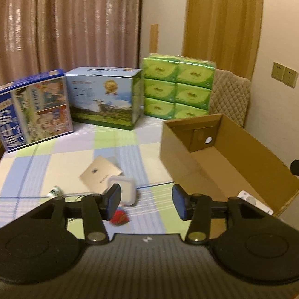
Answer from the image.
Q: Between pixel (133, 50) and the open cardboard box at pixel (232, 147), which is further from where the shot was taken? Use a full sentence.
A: Comparing pixel (133, 50) and the open cardboard box at pixel (232, 147), the more distant object is pixel (133, 50).
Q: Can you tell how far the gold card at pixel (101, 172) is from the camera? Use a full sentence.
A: The gold card at pixel (101, 172) appears at a camera distance of 41 centimeters.
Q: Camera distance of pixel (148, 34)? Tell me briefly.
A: The scene depth at pixel (148, 34) is 104 centimeters.
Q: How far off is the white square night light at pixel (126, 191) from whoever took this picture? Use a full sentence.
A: The distance between the lens and the white square night light at pixel (126, 191) is 37 centimeters.
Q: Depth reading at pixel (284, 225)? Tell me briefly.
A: The distance from the camera to pixel (284, 225) is 6 centimeters.
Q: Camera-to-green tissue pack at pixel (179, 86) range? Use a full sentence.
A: From the look of it, the green tissue pack at pixel (179, 86) is 58 centimeters from the camera.
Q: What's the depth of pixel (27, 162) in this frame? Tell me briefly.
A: The distance from the camera to pixel (27, 162) is 44 centimeters.
